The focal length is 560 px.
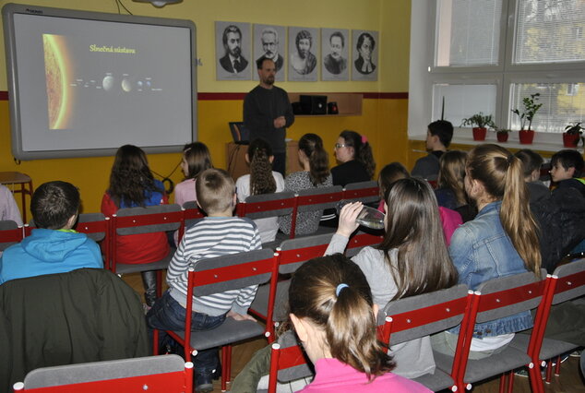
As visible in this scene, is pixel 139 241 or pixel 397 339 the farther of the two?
pixel 139 241

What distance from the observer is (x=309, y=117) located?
7.01 metres

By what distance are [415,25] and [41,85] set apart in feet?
14.8

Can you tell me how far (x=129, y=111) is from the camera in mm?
5859

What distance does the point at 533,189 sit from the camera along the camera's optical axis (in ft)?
10.9

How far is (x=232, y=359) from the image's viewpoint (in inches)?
123

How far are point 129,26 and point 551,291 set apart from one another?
16.1 ft

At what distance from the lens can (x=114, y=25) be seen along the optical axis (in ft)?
18.3

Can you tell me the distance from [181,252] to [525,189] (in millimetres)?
1459

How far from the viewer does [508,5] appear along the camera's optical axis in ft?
21.1

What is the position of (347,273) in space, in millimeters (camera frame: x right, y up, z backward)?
(123, -173, -1258)

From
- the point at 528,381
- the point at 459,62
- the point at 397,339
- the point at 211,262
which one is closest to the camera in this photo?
the point at 397,339

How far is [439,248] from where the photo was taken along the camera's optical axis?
6.32 feet

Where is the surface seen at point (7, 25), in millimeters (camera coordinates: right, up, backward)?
(-2528, 1520, -4969)

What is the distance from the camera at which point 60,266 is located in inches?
79.0

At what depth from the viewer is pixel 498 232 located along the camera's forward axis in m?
2.14

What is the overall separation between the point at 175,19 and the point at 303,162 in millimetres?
2714

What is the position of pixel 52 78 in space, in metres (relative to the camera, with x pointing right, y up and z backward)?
(-2.29, 1.12, -5.32)

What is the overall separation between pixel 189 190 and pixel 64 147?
2.46m

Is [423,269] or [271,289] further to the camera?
[271,289]

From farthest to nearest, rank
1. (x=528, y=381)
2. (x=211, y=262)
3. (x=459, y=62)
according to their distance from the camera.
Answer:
(x=459, y=62), (x=528, y=381), (x=211, y=262)

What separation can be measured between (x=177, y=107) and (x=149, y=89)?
0.36 metres

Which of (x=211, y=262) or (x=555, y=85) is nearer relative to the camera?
(x=211, y=262)
